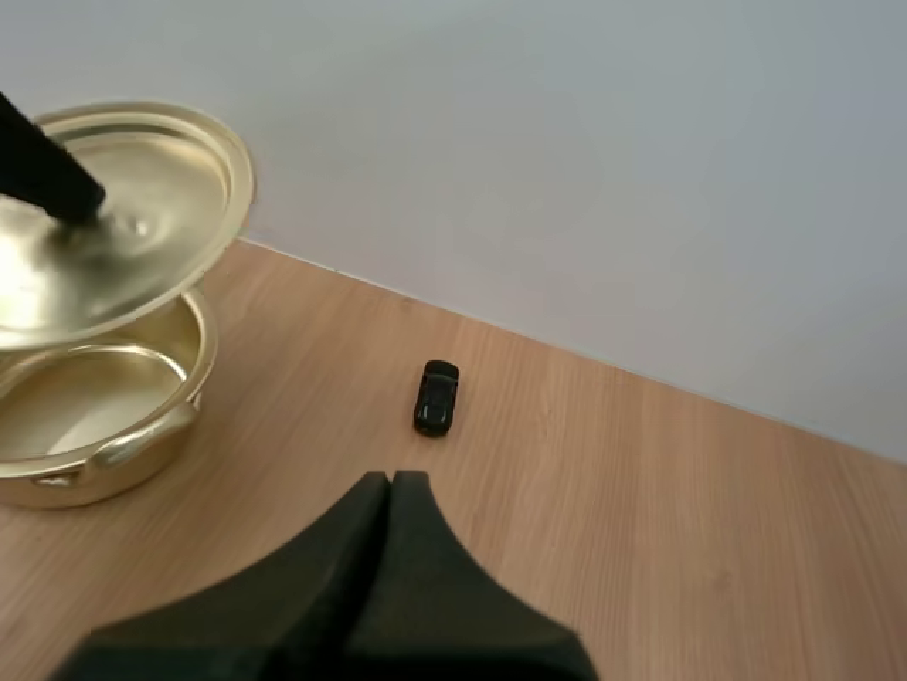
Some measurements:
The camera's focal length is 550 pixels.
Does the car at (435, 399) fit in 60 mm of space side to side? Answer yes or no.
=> yes
